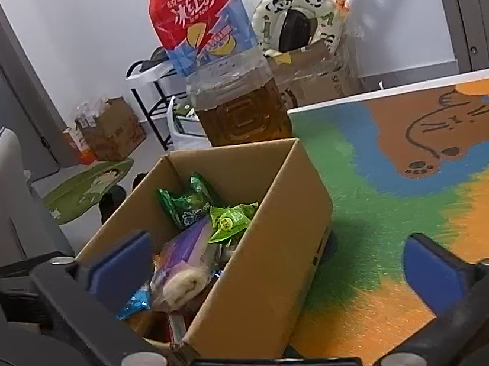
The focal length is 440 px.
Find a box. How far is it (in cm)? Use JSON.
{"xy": [116, 132], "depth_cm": 251.4}
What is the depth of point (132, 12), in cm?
223.7
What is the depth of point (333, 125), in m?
0.557
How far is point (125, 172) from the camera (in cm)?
235.9
